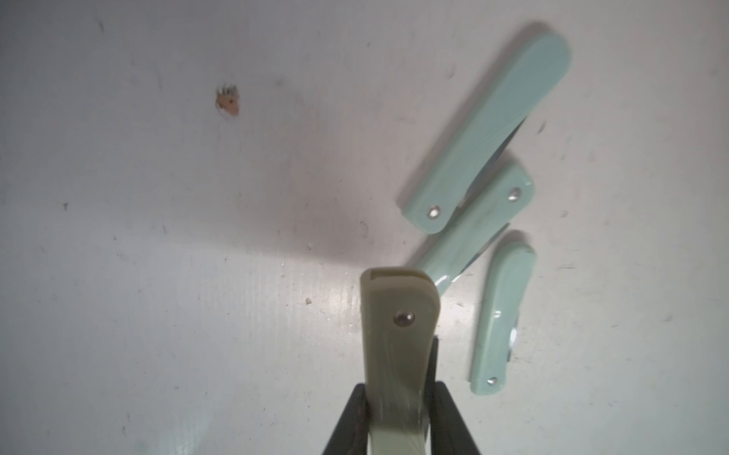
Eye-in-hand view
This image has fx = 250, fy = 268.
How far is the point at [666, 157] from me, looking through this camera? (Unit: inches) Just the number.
5.4
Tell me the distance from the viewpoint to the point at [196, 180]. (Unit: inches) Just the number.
4.5
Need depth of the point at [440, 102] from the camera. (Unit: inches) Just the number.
4.6
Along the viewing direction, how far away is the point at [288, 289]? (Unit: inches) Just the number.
5.3
